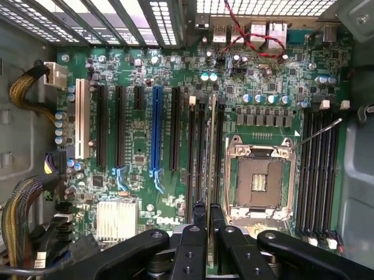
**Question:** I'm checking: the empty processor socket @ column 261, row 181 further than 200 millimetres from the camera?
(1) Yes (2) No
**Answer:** 1

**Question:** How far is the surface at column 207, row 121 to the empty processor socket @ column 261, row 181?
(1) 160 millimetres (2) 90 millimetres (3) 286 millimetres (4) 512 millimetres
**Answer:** 2

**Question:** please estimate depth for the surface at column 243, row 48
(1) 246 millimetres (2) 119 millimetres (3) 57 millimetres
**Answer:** 1

